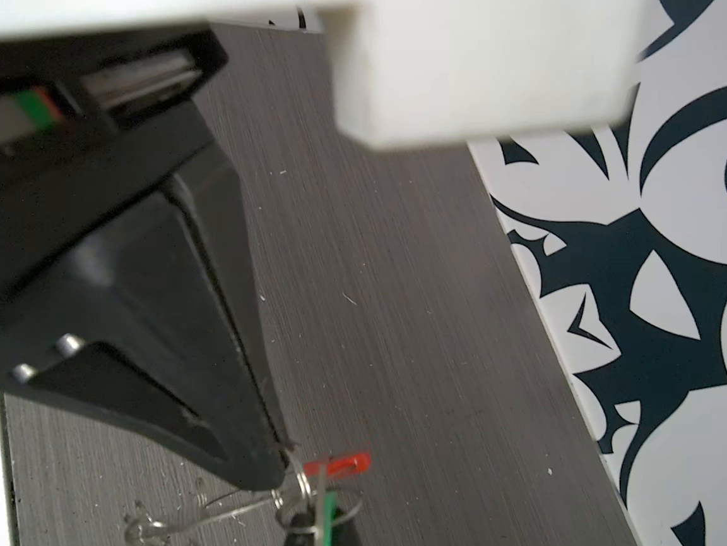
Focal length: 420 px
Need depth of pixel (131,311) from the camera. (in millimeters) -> approx. 68 mm
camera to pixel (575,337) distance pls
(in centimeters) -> approx. 71 cm
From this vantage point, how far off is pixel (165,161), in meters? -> approx. 0.08 m
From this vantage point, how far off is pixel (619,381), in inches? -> approx. 26 in
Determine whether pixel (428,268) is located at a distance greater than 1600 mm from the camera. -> no
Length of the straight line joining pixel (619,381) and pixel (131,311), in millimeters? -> approx. 740 mm
